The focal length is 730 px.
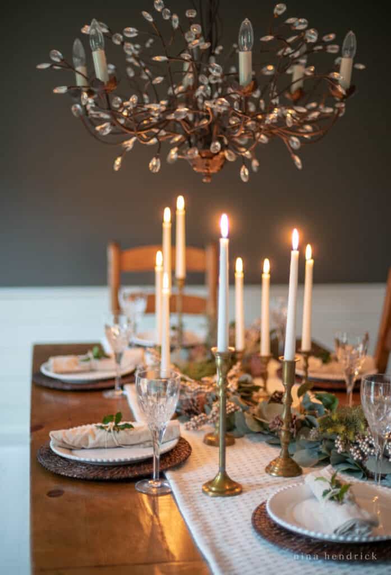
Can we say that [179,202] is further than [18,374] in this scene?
No

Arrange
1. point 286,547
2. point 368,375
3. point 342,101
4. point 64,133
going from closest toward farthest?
point 286,547
point 368,375
point 342,101
point 64,133

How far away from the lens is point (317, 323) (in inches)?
155

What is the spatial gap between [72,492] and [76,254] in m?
2.50

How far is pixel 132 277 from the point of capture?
3744 mm

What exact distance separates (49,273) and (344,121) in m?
1.70

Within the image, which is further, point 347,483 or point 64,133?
point 64,133

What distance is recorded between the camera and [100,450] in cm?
143

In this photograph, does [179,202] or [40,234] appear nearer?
[179,202]

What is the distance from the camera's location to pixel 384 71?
3.77 meters

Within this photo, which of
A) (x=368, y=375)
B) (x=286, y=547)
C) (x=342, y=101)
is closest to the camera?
(x=286, y=547)

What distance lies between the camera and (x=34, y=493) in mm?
1275

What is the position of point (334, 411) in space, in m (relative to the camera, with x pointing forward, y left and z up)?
(1.41, -0.27, -0.24)

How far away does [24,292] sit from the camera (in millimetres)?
3662

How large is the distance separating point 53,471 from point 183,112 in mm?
845

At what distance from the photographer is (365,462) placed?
1.35 m

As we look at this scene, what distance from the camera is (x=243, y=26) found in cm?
167

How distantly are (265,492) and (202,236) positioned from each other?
252cm

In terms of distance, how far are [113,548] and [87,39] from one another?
9.49ft

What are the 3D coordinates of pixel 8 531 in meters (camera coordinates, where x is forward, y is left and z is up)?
(2.07, 0.53, -0.69)

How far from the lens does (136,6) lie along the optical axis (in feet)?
11.5

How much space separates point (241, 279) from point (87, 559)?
77 centimetres

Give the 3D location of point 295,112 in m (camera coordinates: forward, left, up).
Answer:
(1.95, -0.27, 0.47)
